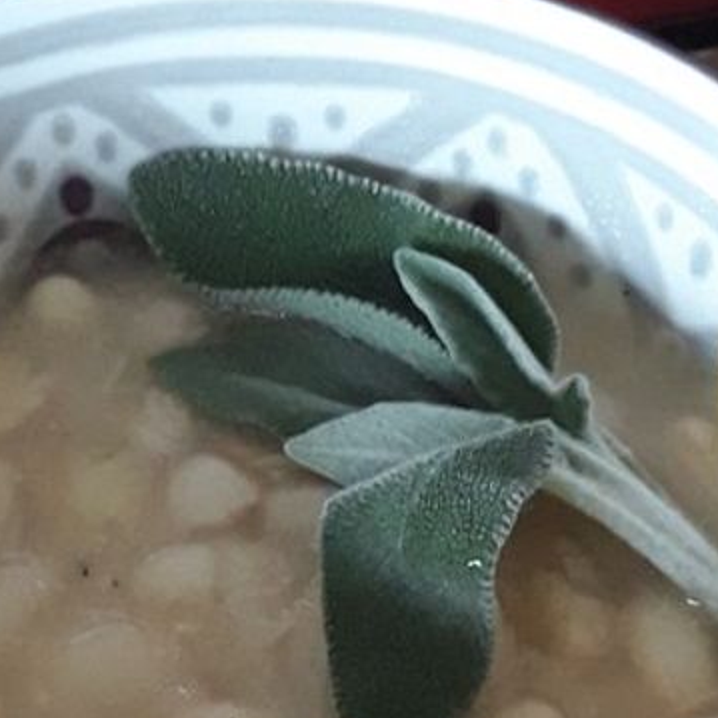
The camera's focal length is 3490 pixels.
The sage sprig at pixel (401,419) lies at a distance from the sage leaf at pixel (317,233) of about 2.4 cm.
